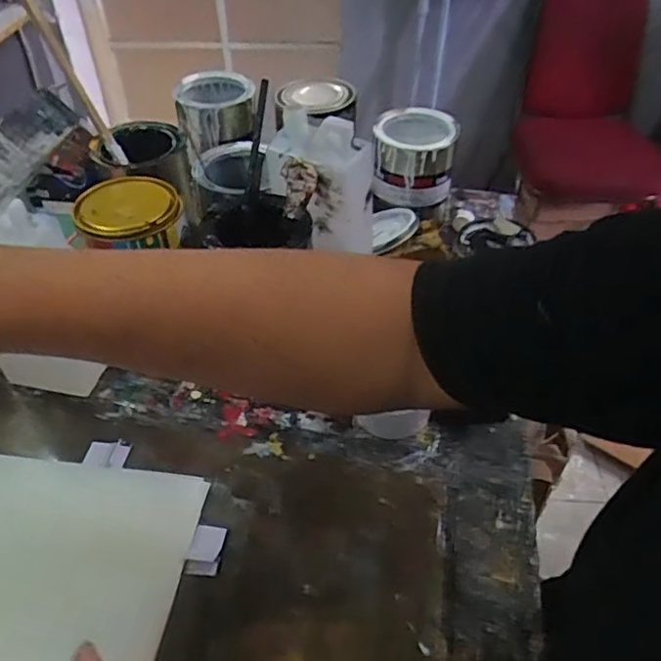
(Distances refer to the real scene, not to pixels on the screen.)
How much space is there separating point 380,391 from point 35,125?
0.250 metres

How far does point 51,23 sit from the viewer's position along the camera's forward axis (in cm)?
188.3

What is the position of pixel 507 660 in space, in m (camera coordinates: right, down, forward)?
(0.136, 0.252, 0.449)

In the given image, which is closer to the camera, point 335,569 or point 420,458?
point 335,569

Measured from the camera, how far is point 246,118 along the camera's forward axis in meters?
0.779

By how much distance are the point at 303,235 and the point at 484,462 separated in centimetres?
28.5

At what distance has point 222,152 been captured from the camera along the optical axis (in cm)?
68.5

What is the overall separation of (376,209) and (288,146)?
0.791 ft

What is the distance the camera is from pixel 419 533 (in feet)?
1.704

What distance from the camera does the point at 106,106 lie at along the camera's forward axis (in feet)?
7.512

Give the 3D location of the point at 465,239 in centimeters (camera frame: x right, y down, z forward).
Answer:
(17.8, -12.0, 77.2)

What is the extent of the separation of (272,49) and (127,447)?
160.4cm

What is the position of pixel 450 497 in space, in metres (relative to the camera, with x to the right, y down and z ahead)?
(0.112, 0.155, 0.548)

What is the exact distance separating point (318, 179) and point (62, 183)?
317 millimetres

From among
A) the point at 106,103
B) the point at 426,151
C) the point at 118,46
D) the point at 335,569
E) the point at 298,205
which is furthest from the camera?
the point at 106,103

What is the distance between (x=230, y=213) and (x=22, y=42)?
5.279ft

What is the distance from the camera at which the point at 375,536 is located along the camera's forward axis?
0.519 meters

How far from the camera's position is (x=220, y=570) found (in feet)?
1.618

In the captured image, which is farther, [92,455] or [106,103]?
[106,103]

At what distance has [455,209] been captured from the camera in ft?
2.873

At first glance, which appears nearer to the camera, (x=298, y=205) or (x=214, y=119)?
(x=298, y=205)

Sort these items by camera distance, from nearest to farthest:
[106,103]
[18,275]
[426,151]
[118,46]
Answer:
[18,275] → [426,151] → [118,46] → [106,103]

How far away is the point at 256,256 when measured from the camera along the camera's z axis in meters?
0.306
